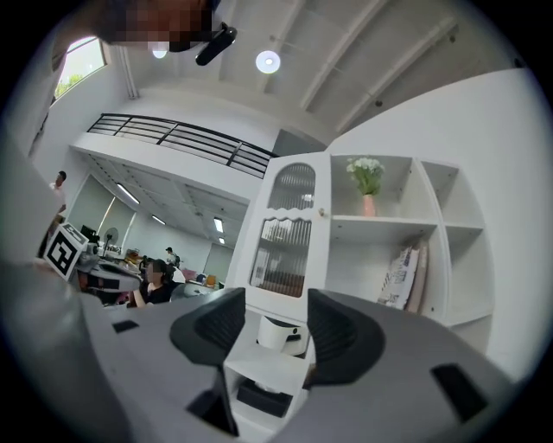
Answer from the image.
> Tell me how far into the scene pixel (365, 262) sits, measured from the camera. Give it in cm. No need to be exact.
52 cm
> How much distance separates the camera from pixel (174, 195)? Give it in cm. No need to be exact.
264 cm
> Between pixel (238, 256) and pixel (394, 260), which is further from where the shot was taken?
Pixel (238, 256)
> the depth at pixel (289, 133)? Give it in cm. No need to be exact.
351 cm
